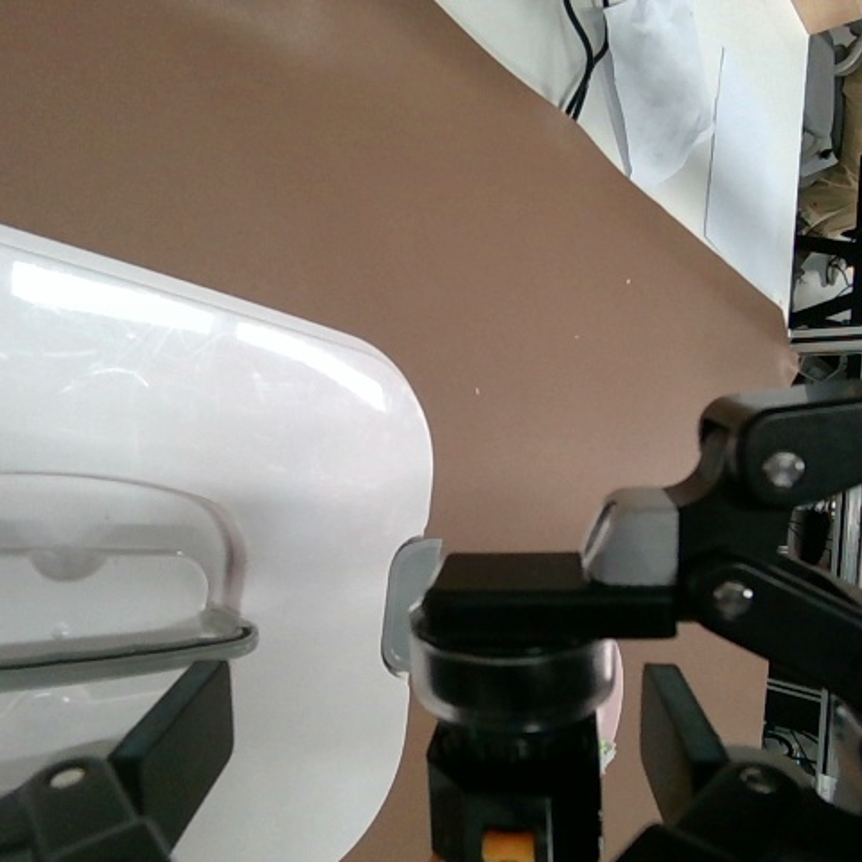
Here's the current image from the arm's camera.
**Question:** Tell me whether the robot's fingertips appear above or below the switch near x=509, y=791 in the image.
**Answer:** The robot's fingertips appear above the switch near x=509, y=791 in the image.

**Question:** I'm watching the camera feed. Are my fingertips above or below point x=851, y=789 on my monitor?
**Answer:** In the camera image, the fingertips are above point x=851, y=789.

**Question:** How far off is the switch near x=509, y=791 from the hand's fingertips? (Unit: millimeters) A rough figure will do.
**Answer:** 26 mm from the fingertips.

